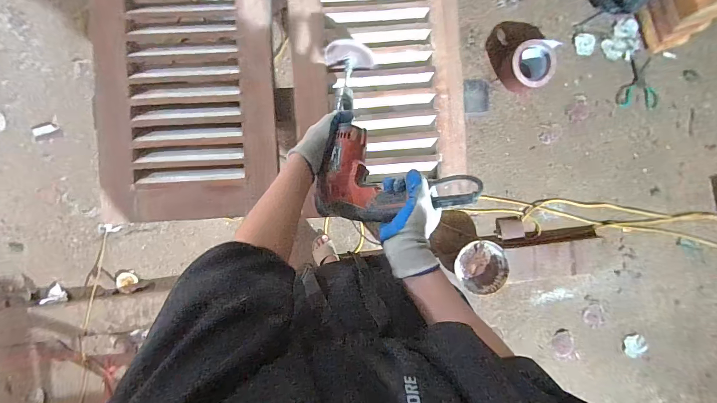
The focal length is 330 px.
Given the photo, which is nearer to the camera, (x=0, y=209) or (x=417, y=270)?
(x=417, y=270)

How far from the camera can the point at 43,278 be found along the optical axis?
1.425 m

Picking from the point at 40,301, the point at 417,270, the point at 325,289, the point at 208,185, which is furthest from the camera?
the point at 40,301

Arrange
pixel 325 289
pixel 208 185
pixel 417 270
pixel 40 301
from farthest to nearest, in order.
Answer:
pixel 40 301
pixel 208 185
pixel 325 289
pixel 417 270

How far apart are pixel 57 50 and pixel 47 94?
198mm

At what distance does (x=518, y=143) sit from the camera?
1419 mm

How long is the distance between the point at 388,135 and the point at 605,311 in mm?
1486

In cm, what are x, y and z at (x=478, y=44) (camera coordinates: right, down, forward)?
(51.8, -67.7, 142.9)

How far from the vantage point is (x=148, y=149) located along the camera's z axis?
63.6 cm

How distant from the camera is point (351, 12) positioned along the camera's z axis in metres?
0.647

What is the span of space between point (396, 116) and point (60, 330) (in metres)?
1.686

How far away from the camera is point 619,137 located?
144.6 cm

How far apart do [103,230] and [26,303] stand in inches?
18.85

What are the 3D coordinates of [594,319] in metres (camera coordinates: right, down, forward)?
(1.063, 0.531, 1.492)

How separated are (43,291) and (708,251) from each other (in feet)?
9.578

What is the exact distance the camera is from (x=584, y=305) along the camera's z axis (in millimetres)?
1482

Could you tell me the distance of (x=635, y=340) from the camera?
60.30 inches

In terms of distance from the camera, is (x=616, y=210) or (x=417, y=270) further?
(x=616, y=210)

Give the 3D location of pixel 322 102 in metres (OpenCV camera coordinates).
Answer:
(-0.070, -0.191, 0.639)

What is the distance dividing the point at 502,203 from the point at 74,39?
6.659 feet

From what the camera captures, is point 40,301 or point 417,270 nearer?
point 417,270

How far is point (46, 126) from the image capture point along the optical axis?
4.784ft

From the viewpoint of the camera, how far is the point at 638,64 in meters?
1.432
